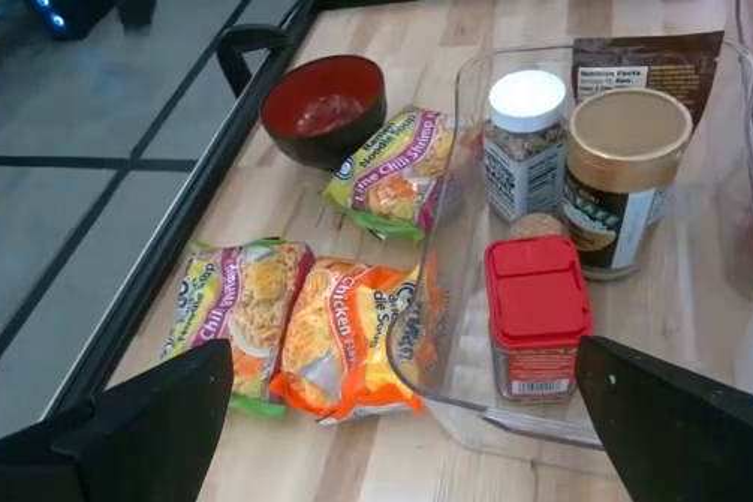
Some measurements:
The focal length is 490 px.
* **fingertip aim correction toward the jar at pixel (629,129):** Right: 129 mm, then up: 40 mm
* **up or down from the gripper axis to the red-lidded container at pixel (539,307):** Down
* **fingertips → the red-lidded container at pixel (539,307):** 150 mm
